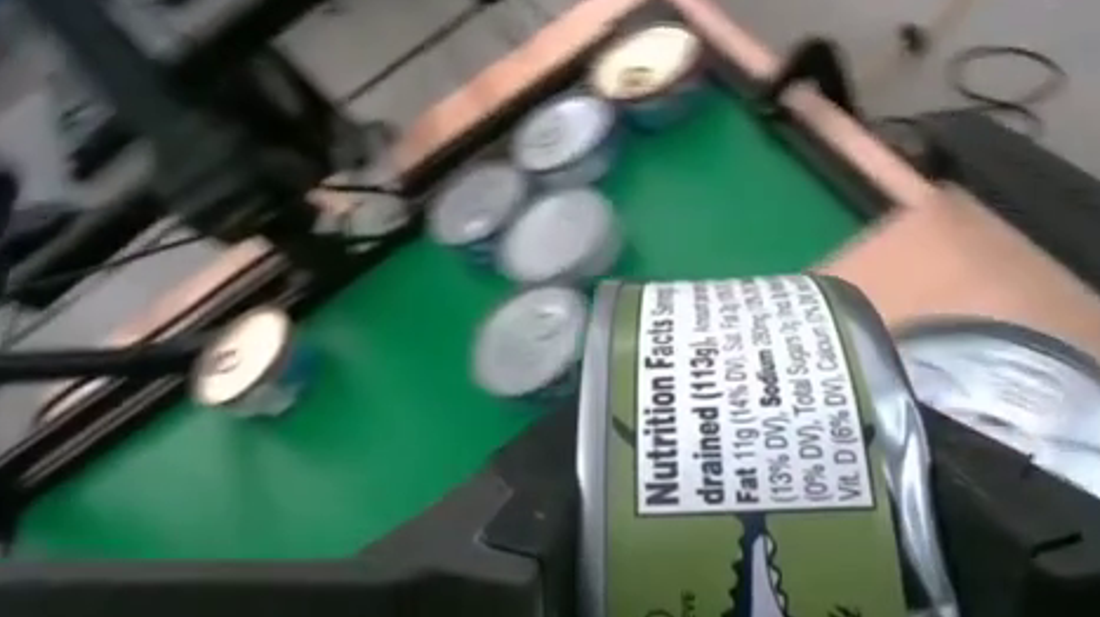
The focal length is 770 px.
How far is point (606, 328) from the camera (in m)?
0.091
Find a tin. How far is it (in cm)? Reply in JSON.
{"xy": [752, 443], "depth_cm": 7.5}
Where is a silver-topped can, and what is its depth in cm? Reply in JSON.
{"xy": [564, 147], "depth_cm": 59.2}
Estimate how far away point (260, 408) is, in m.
0.584
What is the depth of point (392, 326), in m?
0.606
